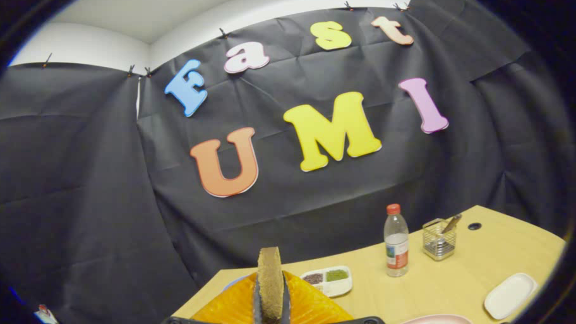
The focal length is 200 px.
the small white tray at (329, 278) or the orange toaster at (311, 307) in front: orange toaster
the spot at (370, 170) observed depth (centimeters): 81
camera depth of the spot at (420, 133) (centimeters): 77
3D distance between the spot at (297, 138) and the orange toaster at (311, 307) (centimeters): 81
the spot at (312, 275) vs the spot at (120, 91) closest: spot at (312, 275)
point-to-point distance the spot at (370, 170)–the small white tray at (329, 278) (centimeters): 52
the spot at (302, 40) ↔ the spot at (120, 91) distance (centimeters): 107
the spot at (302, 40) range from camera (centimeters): 89
